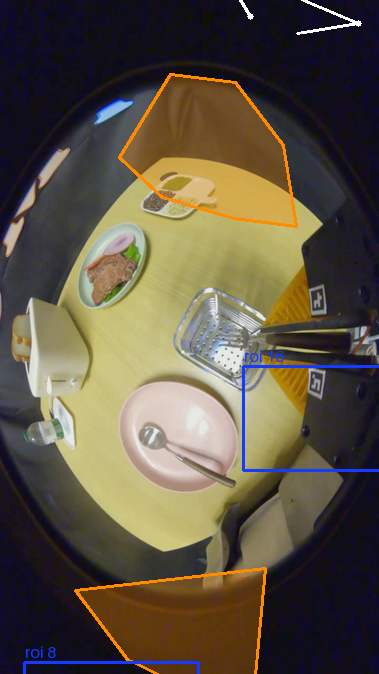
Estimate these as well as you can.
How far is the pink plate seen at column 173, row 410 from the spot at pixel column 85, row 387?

9.9 in.

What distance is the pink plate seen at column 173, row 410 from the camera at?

10.3 in.

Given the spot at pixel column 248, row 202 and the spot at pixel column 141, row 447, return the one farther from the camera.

The spot at pixel column 248, row 202.

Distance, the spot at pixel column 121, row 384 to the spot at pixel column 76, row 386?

4.9 in.

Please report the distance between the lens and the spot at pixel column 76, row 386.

10.0 in.

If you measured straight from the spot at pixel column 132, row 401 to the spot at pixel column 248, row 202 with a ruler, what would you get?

19.0 in.

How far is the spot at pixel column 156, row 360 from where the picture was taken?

11.2 in.

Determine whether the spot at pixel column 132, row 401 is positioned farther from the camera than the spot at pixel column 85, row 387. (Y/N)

N.

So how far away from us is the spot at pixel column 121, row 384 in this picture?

11.4 in.

